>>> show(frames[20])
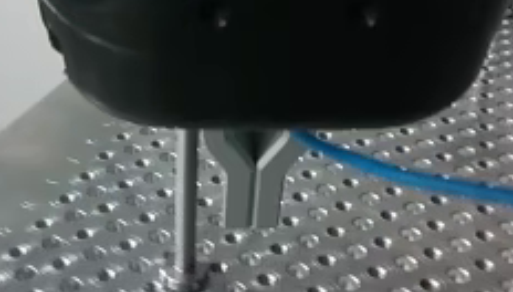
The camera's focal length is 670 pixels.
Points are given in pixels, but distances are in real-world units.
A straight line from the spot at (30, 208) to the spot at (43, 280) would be 4.9 cm long.
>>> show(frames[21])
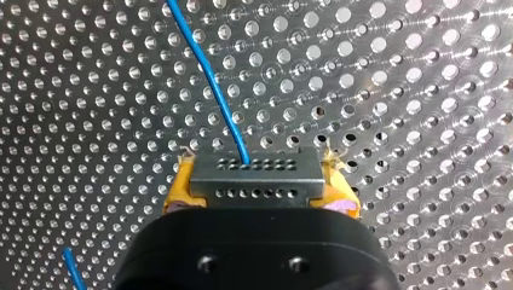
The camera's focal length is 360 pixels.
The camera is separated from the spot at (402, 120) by 23.2 cm.
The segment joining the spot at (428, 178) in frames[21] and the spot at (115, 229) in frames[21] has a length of 26.9 cm.
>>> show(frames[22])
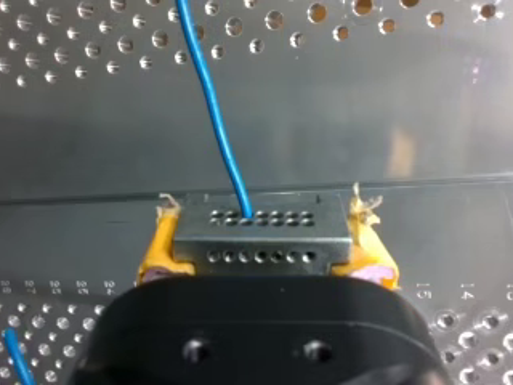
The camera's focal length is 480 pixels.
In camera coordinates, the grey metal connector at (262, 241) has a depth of 11.3 cm.
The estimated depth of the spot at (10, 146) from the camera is 29.5 cm.
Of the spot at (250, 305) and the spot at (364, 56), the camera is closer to the spot at (250, 305).
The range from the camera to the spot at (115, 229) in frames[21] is 34.0 cm.
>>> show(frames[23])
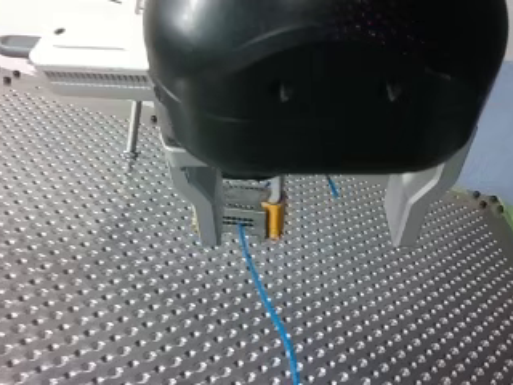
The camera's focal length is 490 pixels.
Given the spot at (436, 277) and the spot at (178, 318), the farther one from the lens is the spot at (436, 277).
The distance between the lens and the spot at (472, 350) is 47.5 cm.
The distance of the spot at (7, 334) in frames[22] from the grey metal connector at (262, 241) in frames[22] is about 27.9 cm.
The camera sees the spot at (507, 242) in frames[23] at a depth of 68.2 cm.
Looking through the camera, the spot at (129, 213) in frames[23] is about 52.2 cm away.
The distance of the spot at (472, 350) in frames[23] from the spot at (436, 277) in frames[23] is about 10.8 cm.
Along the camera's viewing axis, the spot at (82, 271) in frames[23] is 43.6 cm out.
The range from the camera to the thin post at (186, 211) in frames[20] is 24.3 cm.
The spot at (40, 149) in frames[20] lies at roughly 33.7 cm from the camera.
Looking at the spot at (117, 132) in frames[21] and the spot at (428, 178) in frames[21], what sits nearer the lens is the spot at (428, 178) in frames[21].
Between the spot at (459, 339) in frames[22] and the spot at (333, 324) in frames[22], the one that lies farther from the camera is the spot at (459, 339) in frames[22].
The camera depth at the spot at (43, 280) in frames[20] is 25.5 cm.
